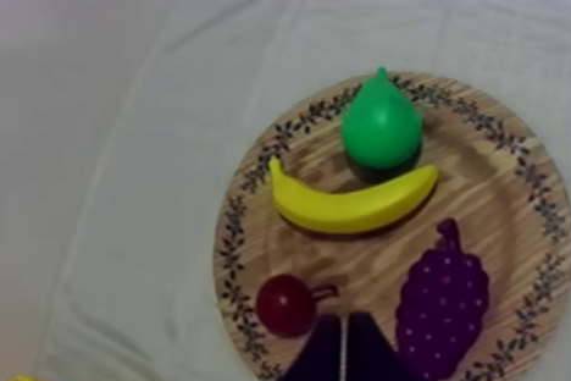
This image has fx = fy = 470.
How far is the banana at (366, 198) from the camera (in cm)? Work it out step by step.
Actual span ~ 13.0 cm
Endpoints: (273, 194), (421, 201)
Span in pixels = sqrt((421 - 273)**2 + (201 - 194)**2) = 148 px
Depth = focal length * actual span / span in pixels = 470 * 13.0 / 148 = 41.3 cm
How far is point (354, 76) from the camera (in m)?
0.452
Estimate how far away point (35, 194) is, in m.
0.486
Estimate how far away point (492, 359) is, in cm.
35.2
